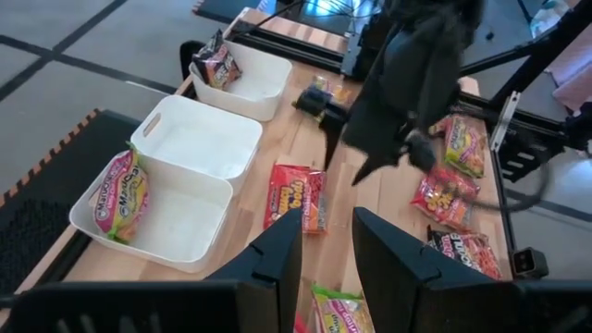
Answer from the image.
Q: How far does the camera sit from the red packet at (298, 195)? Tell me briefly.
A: About 536 mm from the camera.
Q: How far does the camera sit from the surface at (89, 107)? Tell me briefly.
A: The surface at (89, 107) sits about 1663 mm away.
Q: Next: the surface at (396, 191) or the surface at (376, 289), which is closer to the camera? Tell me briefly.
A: The surface at (376, 289) sits closer.
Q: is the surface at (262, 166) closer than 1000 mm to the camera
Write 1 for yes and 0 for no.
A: 1
